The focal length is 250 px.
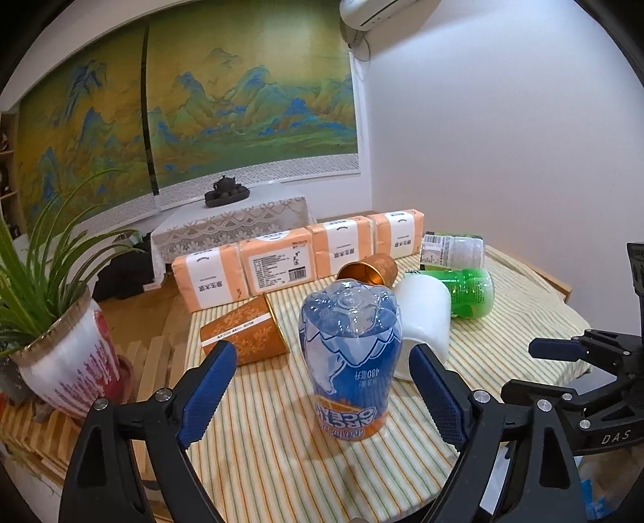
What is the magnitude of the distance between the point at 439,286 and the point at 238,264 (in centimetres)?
28.0

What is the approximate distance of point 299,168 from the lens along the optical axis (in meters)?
1.65

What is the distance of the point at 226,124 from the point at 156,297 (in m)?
1.16

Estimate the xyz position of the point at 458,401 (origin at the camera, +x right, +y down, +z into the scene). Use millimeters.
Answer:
(46, 44, 68)

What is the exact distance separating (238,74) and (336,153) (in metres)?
0.94

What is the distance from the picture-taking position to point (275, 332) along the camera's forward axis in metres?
0.24

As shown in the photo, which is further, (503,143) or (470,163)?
(470,163)

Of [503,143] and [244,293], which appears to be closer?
[244,293]

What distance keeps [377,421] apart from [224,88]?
1828mm

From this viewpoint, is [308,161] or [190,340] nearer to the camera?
[190,340]

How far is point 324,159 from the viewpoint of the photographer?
1672 millimetres

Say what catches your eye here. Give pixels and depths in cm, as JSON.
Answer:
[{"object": "blue cup", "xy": [350, 362], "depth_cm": 12.6}]

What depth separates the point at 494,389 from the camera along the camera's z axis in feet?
0.62

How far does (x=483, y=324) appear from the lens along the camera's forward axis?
278 millimetres

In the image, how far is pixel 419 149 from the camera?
1221 millimetres

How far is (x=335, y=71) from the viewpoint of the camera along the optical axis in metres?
1.36

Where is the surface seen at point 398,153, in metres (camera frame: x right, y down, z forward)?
(0.485, -0.782, 1.412)

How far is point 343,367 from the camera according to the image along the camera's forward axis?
0.419ft
